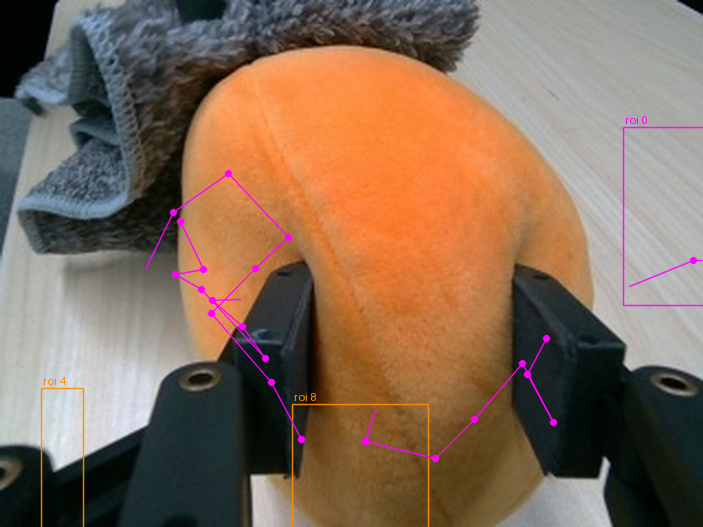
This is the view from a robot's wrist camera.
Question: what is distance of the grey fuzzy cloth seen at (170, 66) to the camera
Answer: 13.3 cm

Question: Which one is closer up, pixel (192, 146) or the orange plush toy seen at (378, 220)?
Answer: the orange plush toy seen at (378, 220)

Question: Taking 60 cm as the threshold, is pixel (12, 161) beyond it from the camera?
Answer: yes

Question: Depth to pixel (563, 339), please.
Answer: 7.2 cm

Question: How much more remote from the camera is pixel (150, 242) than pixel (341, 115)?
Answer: 9.4 cm

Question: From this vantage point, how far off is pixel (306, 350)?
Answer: 8.4 cm

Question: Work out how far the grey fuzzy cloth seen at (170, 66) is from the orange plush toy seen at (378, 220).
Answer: 8.5 cm

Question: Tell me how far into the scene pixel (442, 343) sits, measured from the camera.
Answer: 8.3 cm

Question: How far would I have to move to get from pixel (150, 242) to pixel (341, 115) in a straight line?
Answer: 12.4 cm

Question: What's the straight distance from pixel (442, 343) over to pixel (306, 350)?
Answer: 2.4 cm

